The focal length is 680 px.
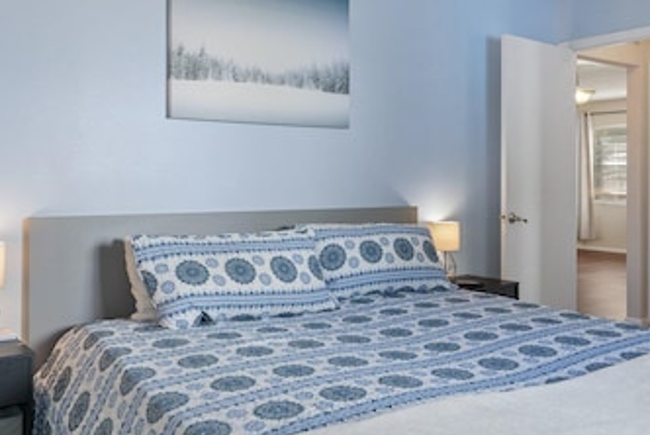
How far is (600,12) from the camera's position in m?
4.50

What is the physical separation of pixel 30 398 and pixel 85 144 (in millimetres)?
1096

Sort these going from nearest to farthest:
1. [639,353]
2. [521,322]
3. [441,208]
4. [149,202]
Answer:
[639,353] → [521,322] → [149,202] → [441,208]

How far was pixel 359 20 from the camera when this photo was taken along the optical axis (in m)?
3.74

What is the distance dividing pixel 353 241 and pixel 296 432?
181 centimetres

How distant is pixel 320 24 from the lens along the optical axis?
3.57 metres

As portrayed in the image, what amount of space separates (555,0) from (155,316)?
3604mm

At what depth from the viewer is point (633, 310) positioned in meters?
5.56

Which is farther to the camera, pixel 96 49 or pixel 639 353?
pixel 96 49

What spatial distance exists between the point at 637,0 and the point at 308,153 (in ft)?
7.97

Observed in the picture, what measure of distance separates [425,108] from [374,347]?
2151 mm

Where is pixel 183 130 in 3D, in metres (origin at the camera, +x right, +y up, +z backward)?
(-0.67, 0.41, -3.19)

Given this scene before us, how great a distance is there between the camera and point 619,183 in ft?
34.7

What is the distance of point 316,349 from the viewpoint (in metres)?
2.22

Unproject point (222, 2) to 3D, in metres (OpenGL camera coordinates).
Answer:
(-0.49, 1.04, -3.24)

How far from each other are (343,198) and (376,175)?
0.91 feet

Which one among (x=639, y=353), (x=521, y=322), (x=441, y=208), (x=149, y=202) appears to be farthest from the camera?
(x=441, y=208)

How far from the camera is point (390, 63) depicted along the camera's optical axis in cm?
389

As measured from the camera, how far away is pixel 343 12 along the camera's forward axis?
12.0 ft

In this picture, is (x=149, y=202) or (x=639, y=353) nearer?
(x=639, y=353)

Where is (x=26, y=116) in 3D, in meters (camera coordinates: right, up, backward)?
(-1.23, 0.42, -2.80)

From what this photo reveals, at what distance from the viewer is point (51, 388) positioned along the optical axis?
8.18 ft

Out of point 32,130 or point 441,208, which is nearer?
point 32,130
